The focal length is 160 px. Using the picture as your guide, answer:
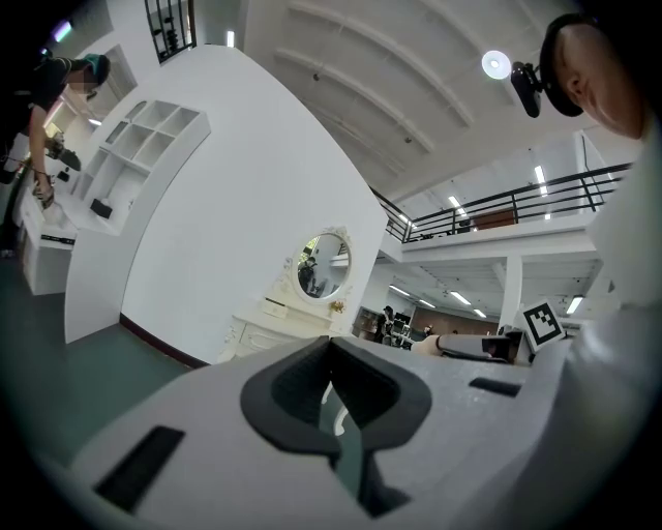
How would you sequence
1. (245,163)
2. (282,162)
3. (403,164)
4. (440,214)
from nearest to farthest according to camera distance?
(245,163), (282,162), (440,214), (403,164)

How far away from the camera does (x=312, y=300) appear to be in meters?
1.265

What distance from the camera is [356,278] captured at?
1456 mm

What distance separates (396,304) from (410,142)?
6134 millimetres

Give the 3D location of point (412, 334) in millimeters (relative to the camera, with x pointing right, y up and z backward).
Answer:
(3599, -3239, -6126)

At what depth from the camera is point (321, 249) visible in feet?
4.420

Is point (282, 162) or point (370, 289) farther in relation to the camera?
point (370, 289)

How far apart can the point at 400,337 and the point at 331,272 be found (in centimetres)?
574.1

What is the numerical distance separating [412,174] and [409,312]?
227.97 inches

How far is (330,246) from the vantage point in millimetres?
1385

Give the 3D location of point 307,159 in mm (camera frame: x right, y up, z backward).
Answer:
(-231, 1004, -1356)

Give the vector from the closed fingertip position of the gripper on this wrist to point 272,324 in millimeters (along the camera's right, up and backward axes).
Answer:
(-343, -302, -712)

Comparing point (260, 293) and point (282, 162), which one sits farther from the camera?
point (282, 162)

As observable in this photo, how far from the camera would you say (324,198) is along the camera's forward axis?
1401 mm

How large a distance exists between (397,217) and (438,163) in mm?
2604

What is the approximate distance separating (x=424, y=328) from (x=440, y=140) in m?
7.589

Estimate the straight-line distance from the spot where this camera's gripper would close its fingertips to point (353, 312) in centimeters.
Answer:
139.0

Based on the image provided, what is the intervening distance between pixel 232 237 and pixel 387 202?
4226mm

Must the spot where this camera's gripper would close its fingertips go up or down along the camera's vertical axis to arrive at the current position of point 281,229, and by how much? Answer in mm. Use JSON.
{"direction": "up", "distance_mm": 327}

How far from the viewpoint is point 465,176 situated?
428.7 cm

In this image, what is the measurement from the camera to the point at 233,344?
68.2 cm

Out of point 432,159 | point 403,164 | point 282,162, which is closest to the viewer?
point 282,162

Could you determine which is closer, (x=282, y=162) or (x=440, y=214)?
(x=282, y=162)

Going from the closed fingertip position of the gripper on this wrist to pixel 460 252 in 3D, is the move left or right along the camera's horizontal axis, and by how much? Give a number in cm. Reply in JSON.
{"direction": "right", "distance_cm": 280.6}

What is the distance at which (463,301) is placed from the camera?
3897 millimetres

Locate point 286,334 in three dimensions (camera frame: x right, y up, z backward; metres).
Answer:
(-0.248, -0.398, -0.789)

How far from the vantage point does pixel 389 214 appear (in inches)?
170.67
